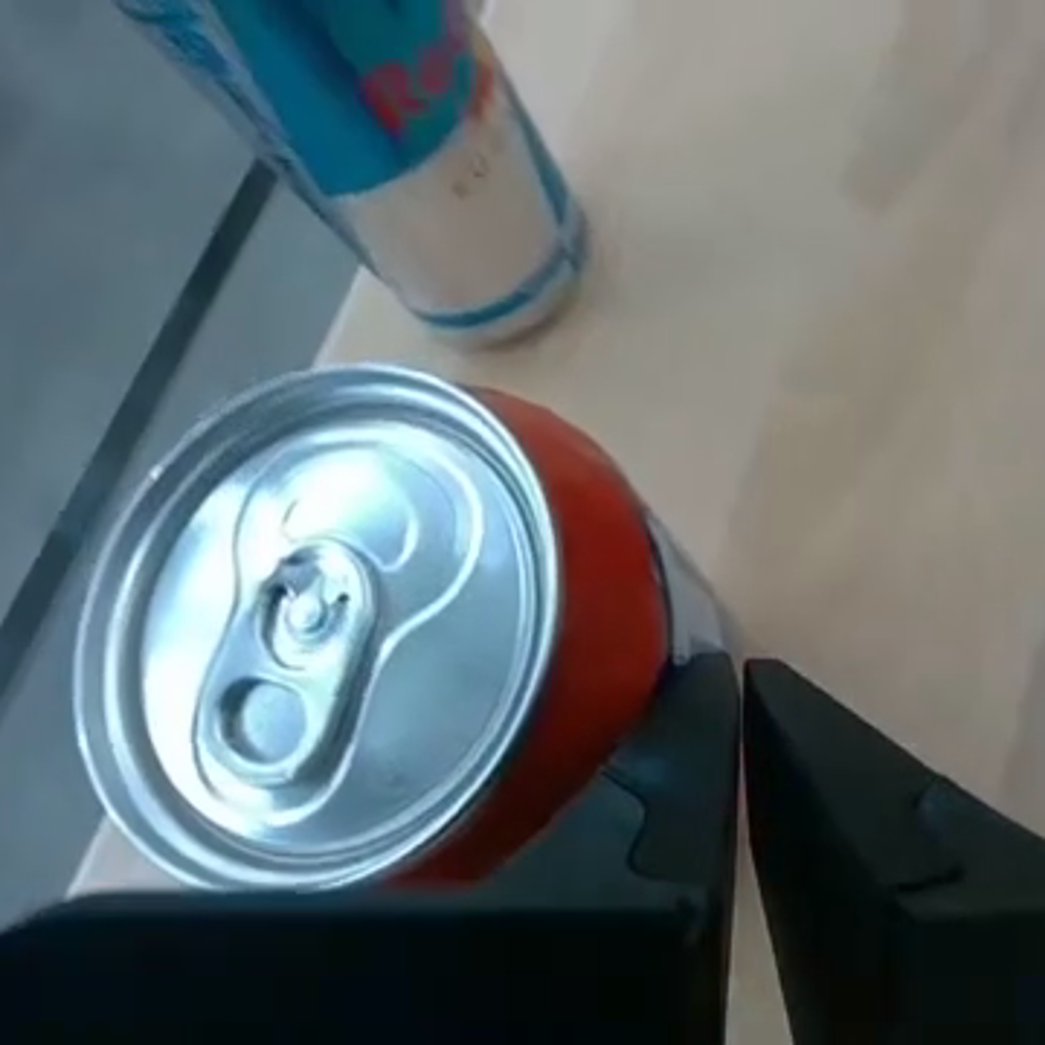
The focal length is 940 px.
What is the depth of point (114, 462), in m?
1.485
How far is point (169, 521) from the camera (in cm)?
10.5
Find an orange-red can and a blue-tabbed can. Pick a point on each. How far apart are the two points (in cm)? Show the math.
Orange-red can: at (396, 611), depth: about 9.4 cm
Blue-tabbed can: at (358, 85), depth: about 16.7 cm
Offset in the image plane: about 9.2 cm
Depth offset = 16.7 - 9.4 = 7.3 cm
Straight-line distance = sqrt(offset in the image plane^2 + depth offset^2) = sqrt(9.2^2 + 7.3^2) = 11.7 cm
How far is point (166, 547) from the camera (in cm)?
10.5
